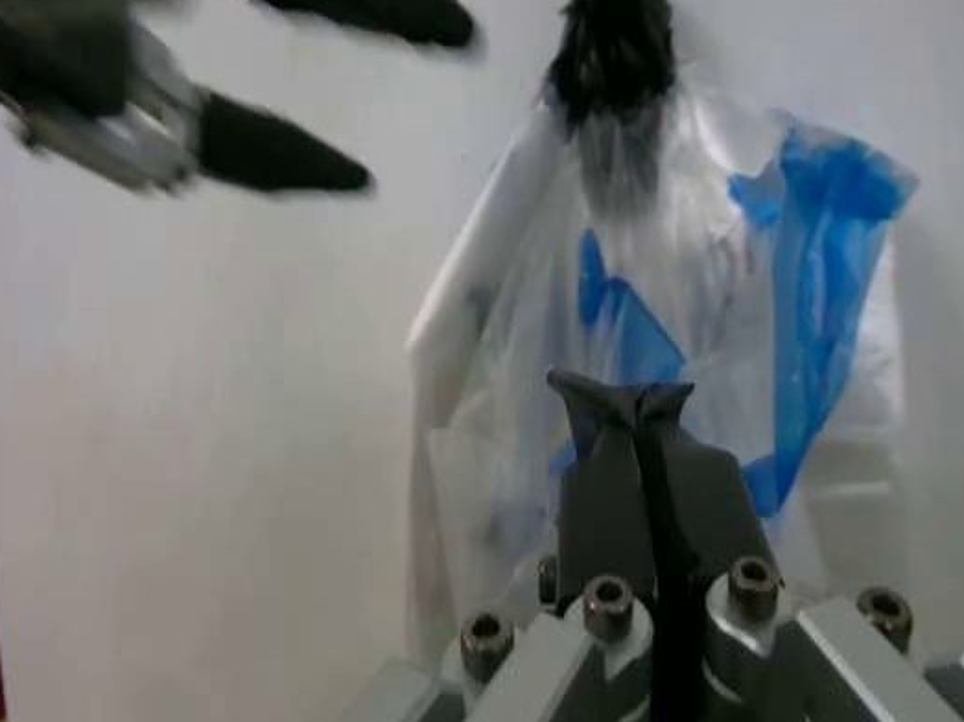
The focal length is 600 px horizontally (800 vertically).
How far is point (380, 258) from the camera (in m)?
0.485
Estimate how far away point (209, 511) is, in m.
0.572
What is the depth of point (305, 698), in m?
0.552
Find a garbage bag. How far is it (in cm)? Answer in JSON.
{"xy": [666, 231], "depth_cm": 37.5}
